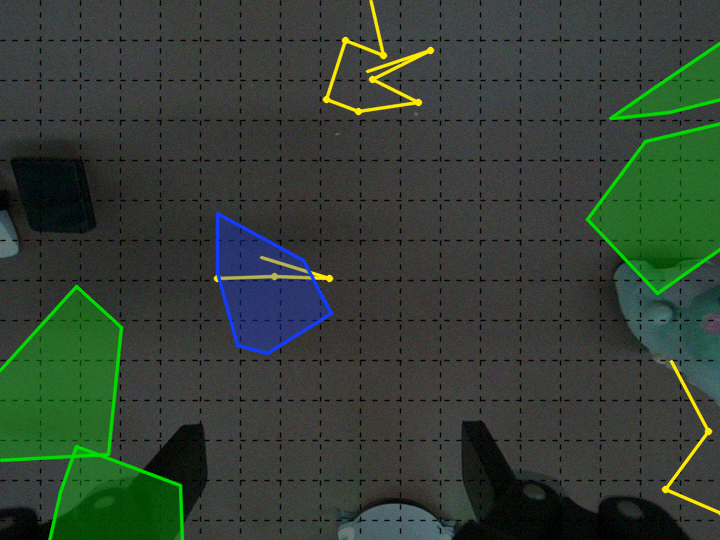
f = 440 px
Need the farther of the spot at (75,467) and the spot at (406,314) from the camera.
the spot at (75,467)
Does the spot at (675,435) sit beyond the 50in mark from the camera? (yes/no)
no
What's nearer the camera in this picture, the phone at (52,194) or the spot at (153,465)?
the spot at (153,465)
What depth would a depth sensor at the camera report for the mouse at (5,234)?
approx. 19.8in
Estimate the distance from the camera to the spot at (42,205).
approx. 19.2in
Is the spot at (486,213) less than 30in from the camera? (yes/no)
yes
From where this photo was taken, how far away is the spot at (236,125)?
approx. 18.0in
